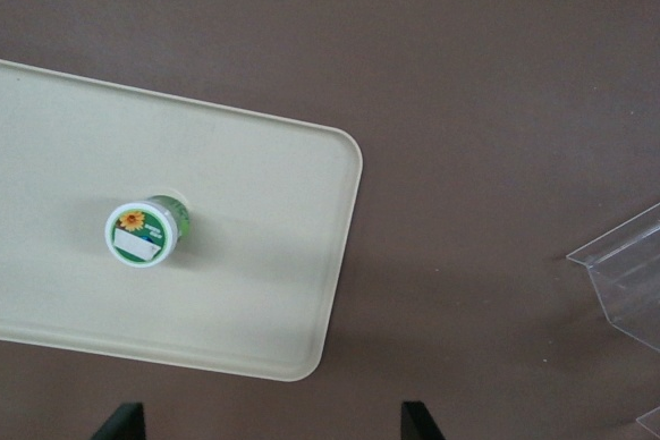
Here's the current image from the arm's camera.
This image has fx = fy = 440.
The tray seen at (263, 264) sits 301 mm from the gripper's fingertips.
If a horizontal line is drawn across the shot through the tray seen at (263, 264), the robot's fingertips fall below it.
